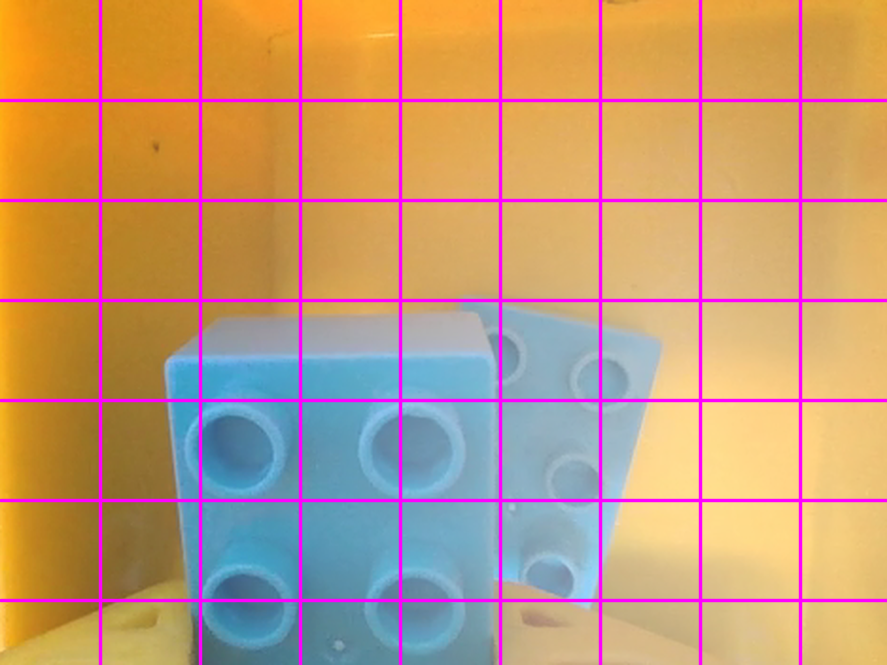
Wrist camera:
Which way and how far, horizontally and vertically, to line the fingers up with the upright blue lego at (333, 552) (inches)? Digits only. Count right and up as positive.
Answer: [-0.1, 0.9]
